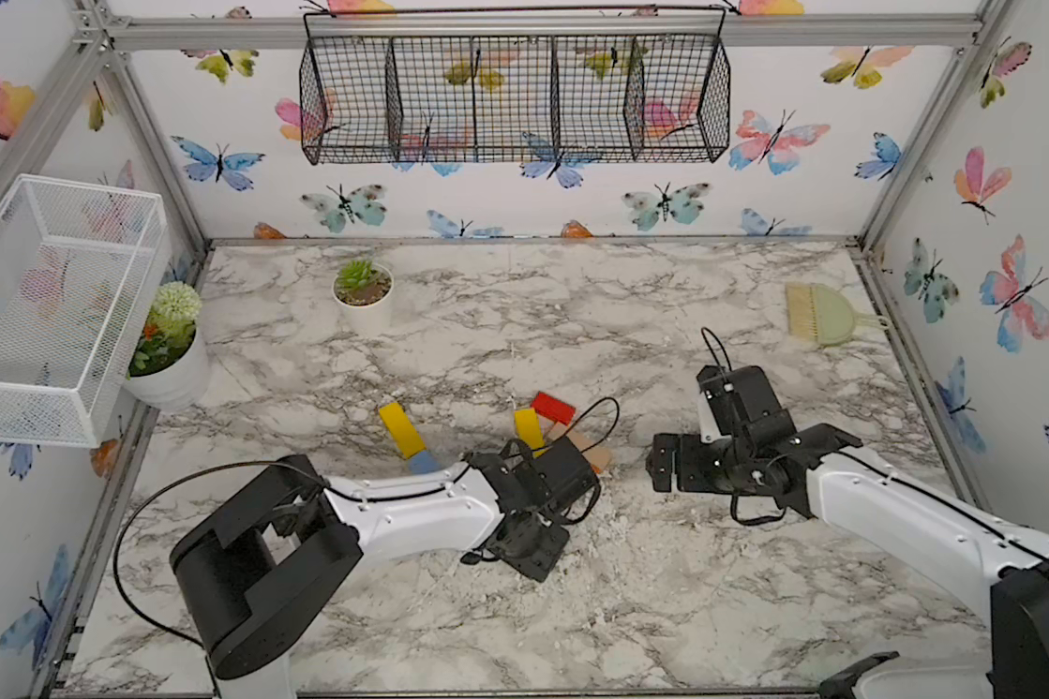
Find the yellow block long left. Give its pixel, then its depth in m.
(411, 444), 0.983 m
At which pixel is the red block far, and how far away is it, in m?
(550, 407), 1.032 m
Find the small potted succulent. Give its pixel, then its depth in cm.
(363, 288), 105.8 cm
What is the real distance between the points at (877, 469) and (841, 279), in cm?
68.4
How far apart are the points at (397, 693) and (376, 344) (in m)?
0.490
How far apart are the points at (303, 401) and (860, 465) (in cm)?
73.9
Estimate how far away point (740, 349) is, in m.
1.097
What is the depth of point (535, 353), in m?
1.091
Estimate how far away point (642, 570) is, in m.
0.878
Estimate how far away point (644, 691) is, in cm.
80.1
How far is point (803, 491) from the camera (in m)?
0.620
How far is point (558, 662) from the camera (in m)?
0.810
